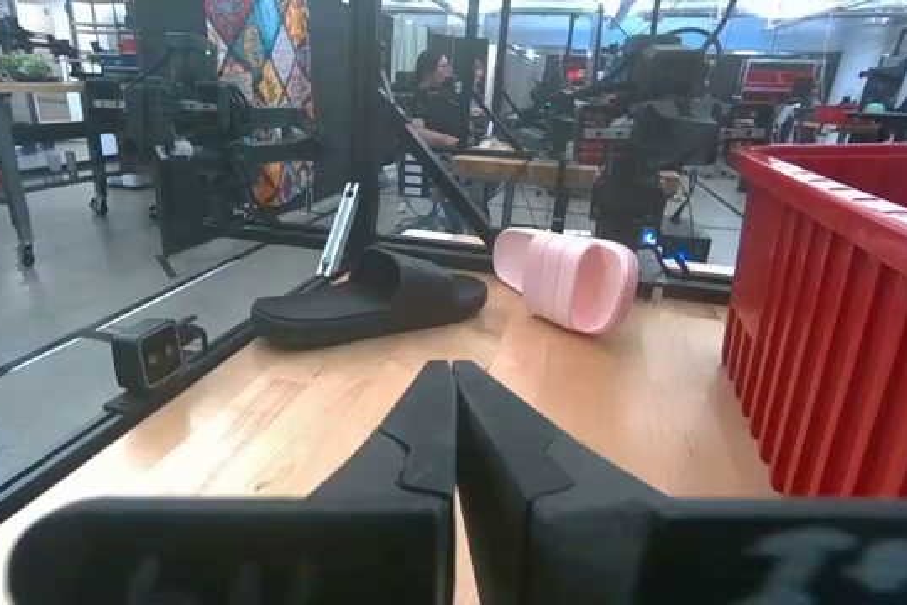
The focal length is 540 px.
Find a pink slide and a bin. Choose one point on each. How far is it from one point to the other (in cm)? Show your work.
Pink slide: at (575, 274), depth ≈ 55.0 cm
Bin: at (832, 347), depth ≈ 28.5 cm
Offset across the image ≈ 7.4 cm
Depth offset = 55.0 - 28.5 = 26.5 cm
Straight-line distance = √(offset across the image² + depth offset²) = √(7.4² + 26.5²) = 27.5 cm
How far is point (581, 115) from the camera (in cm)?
54.1
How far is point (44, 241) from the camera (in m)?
3.77
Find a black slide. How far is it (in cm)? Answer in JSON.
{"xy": [402, 294], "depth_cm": 55.9}
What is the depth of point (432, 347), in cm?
55.1
